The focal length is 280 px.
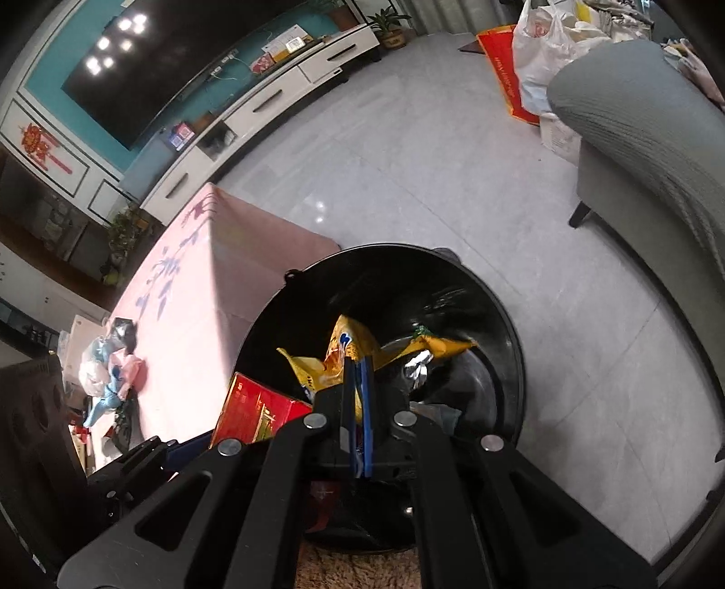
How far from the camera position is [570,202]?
54.4 centimetres

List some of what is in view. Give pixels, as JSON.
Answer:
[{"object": "yellow snack bag", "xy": [345, 358]}]

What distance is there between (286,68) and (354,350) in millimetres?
1961

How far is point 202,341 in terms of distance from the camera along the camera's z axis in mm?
280

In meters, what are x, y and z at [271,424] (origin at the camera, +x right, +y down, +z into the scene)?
(-0.042, 0.063, 0.120)

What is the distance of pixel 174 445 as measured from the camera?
0.129m

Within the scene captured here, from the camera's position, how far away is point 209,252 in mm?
362

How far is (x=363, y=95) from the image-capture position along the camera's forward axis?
4.259 ft

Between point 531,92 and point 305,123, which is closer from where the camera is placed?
point 531,92

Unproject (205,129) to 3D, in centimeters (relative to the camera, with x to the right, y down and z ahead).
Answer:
(-100.3, -106.9, 138.3)

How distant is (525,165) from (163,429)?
1.000m

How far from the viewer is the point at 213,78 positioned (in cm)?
131.6

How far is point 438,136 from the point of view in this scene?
867 mm

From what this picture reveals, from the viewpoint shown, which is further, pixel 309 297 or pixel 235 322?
pixel 235 322

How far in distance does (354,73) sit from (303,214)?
1.436 meters

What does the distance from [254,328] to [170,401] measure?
0.590ft

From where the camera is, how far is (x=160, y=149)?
1354 mm
